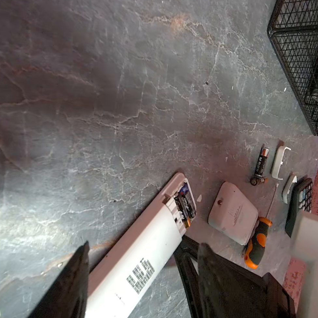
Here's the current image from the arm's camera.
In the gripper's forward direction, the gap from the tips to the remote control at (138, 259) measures 48mm.
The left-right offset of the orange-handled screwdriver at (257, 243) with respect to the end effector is 190mm to the right.
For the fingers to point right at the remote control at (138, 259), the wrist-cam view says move down.
